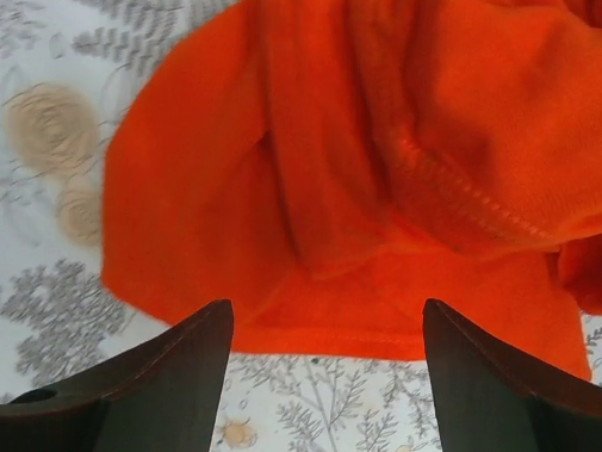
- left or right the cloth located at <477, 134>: right
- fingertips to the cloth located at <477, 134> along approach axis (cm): 4
